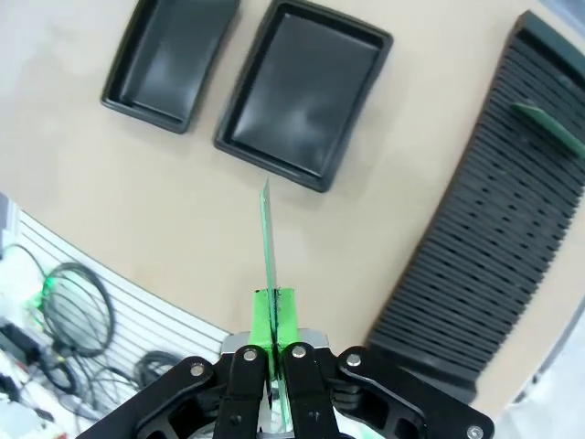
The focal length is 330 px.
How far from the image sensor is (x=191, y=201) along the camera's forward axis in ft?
1.321

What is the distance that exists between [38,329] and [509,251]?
0.982m

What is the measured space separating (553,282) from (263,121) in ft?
1.457

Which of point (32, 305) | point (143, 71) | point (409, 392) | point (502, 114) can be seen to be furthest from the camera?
point (32, 305)

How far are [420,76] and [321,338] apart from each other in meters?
0.332

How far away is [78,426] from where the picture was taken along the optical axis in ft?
2.266

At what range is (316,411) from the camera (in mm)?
78

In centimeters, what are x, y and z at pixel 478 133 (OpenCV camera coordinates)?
(20.8, -10.4, 32.4)

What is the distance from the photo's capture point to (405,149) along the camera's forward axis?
35.6cm

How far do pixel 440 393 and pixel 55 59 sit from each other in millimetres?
603

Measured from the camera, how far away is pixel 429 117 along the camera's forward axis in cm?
34.4

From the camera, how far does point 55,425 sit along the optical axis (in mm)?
711

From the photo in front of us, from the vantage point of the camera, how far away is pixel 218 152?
384 mm

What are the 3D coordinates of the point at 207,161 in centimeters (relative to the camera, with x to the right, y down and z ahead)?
(-10.5, -7.8, 38.9)

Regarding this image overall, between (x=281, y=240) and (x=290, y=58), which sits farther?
(x=281, y=240)

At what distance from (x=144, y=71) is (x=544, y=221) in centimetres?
54.1

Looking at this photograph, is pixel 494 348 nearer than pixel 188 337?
Yes

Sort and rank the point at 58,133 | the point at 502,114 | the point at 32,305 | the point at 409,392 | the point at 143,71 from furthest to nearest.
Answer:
1. the point at 32,305
2. the point at 58,133
3. the point at 143,71
4. the point at 502,114
5. the point at 409,392

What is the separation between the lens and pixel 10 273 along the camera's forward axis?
61.0cm

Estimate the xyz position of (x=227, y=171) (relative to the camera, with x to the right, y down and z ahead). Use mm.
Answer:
(-79, -65, 388)

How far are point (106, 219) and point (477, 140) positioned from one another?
493 mm

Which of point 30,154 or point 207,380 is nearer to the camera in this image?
point 207,380

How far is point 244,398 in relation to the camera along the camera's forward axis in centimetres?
8.3
